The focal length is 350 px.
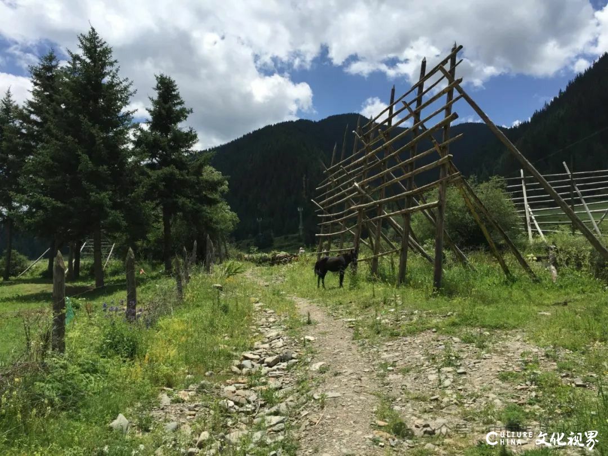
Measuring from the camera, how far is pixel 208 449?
4090mm

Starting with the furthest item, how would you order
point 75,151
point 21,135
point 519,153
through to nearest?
point 21,135 > point 75,151 > point 519,153

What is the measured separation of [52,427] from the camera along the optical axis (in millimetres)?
4047

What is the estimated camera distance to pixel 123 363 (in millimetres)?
6117

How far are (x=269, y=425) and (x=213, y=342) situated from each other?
3294 mm

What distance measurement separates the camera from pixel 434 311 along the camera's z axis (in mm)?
8211

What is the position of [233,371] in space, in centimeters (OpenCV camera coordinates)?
(-129, 264, 654)

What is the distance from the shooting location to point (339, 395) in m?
5.07

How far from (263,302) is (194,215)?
1299cm

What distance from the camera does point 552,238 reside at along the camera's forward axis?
1770 centimetres

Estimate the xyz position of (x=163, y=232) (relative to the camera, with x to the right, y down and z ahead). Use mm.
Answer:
(-10679, 321, 26984)

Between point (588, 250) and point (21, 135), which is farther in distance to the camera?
point (21, 135)

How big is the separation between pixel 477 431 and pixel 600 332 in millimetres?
3599

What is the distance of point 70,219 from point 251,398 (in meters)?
17.2

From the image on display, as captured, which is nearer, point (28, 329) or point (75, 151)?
point (28, 329)

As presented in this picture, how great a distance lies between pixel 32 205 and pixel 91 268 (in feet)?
39.7

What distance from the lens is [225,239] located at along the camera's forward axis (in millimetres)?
32344

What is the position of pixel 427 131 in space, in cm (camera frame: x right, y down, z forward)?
(388, -303, 1114)

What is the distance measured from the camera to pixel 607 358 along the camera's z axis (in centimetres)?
490

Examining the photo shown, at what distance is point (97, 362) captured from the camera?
5.70 m

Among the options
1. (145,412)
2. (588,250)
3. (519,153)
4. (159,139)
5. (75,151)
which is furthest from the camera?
(159,139)

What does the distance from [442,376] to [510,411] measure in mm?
1254

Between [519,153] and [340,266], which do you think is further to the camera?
[340,266]
